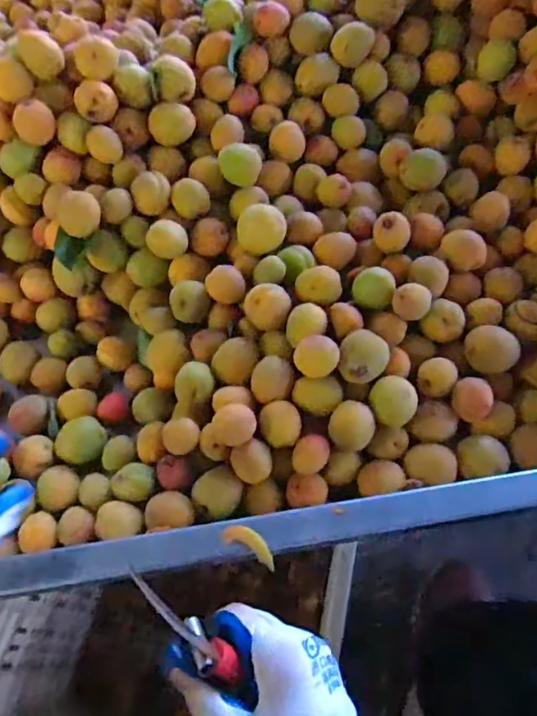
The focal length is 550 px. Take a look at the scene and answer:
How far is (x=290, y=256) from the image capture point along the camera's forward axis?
51.0 centimetres

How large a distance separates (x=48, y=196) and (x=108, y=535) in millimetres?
330

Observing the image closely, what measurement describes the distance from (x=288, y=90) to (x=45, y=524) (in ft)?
1.566

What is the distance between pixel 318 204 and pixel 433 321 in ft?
0.547

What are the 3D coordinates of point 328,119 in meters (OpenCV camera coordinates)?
(0.063, -0.249, 0.578)

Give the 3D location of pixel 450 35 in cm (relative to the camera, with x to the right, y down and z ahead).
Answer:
(19.7, -35.0, 60.0)

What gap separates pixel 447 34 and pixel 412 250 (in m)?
0.270

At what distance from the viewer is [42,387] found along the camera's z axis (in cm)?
53.3

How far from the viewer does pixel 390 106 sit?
585 mm

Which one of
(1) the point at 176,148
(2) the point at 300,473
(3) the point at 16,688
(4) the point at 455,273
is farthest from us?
(3) the point at 16,688

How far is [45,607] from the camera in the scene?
2.143 ft

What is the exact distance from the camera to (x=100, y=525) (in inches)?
17.38

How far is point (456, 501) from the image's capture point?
1.385 ft

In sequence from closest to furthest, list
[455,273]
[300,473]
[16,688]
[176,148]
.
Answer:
[300,473] < [455,273] < [176,148] < [16,688]

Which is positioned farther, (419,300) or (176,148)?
(176,148)

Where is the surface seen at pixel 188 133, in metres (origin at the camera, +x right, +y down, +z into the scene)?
(-0.080, -0.226, 0.556)

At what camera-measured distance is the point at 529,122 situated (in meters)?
0.576

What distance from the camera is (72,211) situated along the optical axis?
0.514 metres

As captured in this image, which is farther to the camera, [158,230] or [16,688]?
[16,688]

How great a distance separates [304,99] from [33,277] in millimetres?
330

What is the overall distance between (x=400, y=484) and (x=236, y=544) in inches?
5.48

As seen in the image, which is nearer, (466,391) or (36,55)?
(466,391)

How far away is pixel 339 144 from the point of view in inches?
22.59
